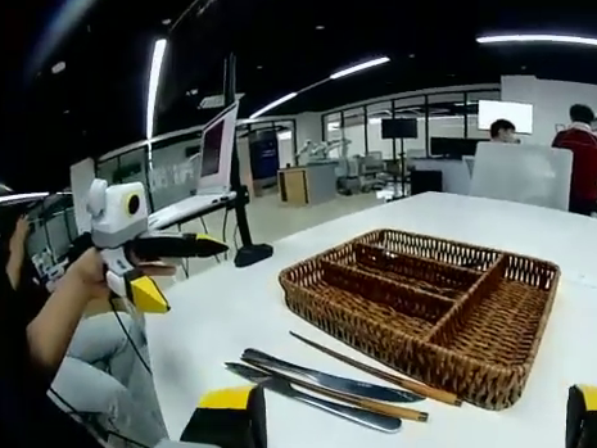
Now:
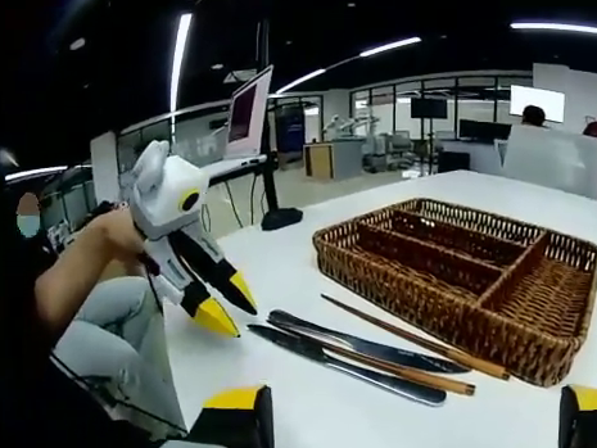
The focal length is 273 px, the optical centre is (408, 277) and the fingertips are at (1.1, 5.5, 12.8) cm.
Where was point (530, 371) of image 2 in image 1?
[481, 397]
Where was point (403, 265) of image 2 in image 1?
[365, 298]
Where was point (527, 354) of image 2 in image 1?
[475, 382]
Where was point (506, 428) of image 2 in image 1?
out of view
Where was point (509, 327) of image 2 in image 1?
[454, 360]
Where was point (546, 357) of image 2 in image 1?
[493, 384]
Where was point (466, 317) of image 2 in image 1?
[416, 351]
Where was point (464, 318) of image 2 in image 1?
[414, 352]
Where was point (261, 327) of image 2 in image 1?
[236, 365]
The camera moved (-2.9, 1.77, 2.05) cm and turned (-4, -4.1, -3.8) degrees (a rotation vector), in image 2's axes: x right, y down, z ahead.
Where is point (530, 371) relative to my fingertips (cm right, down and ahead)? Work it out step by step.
In image 1: (481, 397)
Lens distortion: too large to triangulate
Estimated depth ≈ 20.5 cm
Right of the camera ≈ 10.4 cm
Down from the camera ≈ 8.0 cm
From the fingertips = (right, down, depth) - fingertips = (10.4, 8.0, 20.5) - (1.1, 5.5, 12.8) = (9.3, 2.5, 7.7) cm
Would the fingertips close on that exact spot? no
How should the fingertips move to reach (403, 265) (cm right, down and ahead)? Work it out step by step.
In image 1: (365, 298)
Lens distortion: small
Corrected for the turn = (365, 298) rotated by (4, 4.1, 3.8) degrees = (384, 277)
Disparity in x = 384 - 403 = -19 px
Pixels from centre = 384 - 408 = -24 px
Depth = (focal length · move right - pixels from centre · move ahead) / disparity = (273 · (-2.9) - (-24) · 2.05) / (-19) = (-791.7 - (-49.2)) / (-19) = -742.5 / (-19) = 39.1 cm
Right of the camera = (x - centre x) · depth / focal length = (403 - 408) · 39.1 / 273 = -0.7 cm
Down from the camera = (y - centre y) · depth / focal length = (265 - 277) · 39.1 / 273 = -1.7 cm
From the fingertips = (right, down, depth) - fingertips = (-0.7, -1.7, 39.1) - (1.1, 5.5, 12.8) = (-1.8, -7.2, 26.3) cm
Would the fingertips close on that exact spot? no
